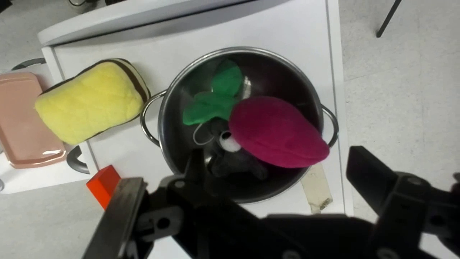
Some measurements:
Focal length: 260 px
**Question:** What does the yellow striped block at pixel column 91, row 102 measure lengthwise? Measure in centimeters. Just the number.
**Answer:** 8.2

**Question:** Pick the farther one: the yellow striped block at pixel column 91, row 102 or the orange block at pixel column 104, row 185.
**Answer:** orange block

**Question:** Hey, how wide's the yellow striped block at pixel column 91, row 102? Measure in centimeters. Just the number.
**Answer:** 4.6

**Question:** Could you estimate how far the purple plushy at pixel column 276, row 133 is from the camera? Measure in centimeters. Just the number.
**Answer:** 17.5

